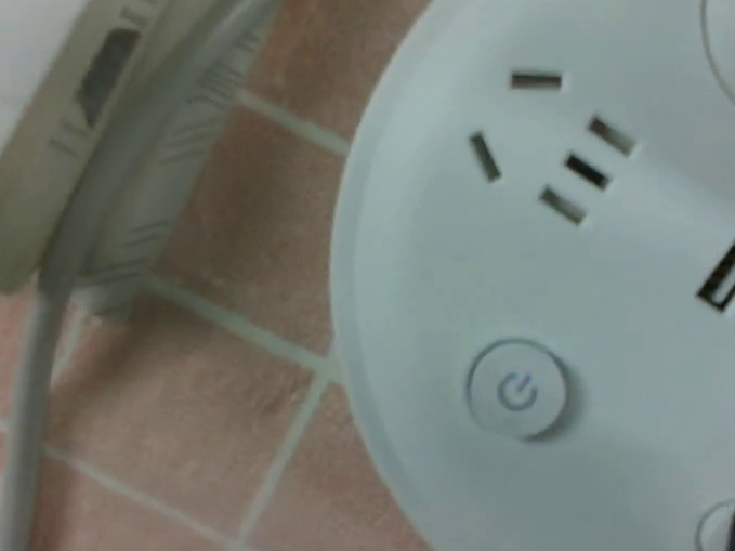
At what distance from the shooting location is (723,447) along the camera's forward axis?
0.489ft

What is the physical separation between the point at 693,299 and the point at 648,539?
0.039m

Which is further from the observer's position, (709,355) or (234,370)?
(234,370)

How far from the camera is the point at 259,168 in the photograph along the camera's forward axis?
18.8 cm

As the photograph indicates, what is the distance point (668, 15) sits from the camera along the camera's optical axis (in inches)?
5.73

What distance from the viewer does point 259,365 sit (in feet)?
0.628

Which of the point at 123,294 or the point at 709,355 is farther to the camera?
the point at 123,294

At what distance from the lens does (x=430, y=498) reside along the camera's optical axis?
159 millimetres

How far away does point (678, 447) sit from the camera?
15.0 cm

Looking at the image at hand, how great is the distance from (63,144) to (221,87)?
33 mm

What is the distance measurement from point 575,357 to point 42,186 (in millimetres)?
91

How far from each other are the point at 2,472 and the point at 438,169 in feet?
0.359

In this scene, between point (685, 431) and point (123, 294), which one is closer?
point (685, 431)

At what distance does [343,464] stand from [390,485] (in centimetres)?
3.1

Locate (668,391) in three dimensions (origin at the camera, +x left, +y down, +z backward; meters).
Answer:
(-0.047, 0.018, -0.150)

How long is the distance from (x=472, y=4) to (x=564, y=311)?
0.049 metres

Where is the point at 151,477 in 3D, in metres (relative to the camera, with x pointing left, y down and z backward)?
(0.043, 0.040, -0.196)

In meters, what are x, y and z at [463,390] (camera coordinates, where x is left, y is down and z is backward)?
(-0.015, 0.018, -0.155)

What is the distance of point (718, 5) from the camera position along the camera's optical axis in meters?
0.139

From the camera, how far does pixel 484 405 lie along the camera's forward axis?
153 millimetres

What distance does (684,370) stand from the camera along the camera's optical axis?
149 mm
